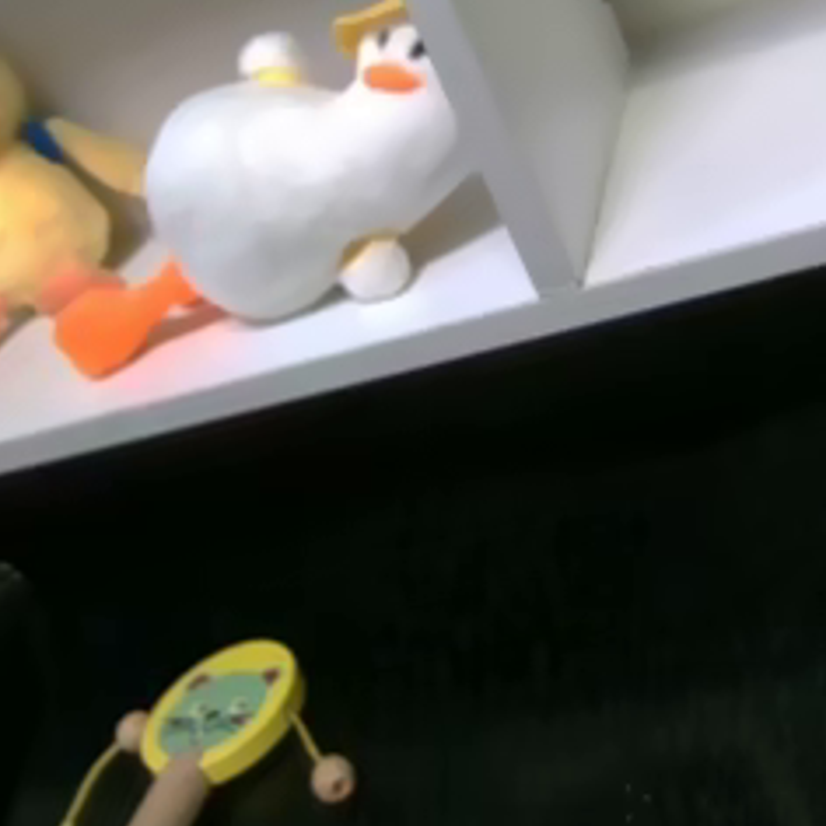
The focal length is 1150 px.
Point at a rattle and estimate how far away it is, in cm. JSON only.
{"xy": [225, 712], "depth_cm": 34.1}
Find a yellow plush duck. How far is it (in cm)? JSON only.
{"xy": [1, 204], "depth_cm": 44.6}
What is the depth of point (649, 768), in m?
0.285
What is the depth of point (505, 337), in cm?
33.0
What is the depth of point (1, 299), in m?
0.451
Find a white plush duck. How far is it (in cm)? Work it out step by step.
Position in the image: (295, 169)
Opposite edges: (211, 94), (282, 313)
Apparent size = sqrt((282 - 211)^2 + (313 - 94)^2) = 230 px
Physical size ≈ 7.2 cm
Distance = focal length * physical size / apparent size = 1150 * 7.2 / 230 = 36.0 cm
